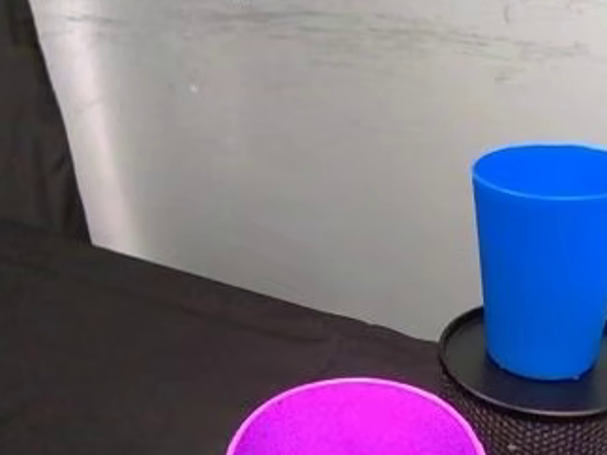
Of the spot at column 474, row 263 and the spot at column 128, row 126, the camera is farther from the spot at column 128, row 126.
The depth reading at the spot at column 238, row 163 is 931 millimeters.
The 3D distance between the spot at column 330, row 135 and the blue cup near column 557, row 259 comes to 589 millimeters.
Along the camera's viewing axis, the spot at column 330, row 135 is 839 millimeters out.
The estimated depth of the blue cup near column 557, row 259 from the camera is 264 millimeters.
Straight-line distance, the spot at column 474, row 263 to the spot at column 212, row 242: 379 millimeters.
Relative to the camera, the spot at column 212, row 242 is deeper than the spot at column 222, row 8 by 160 millimeters.
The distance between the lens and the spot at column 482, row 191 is 277 millimeters.
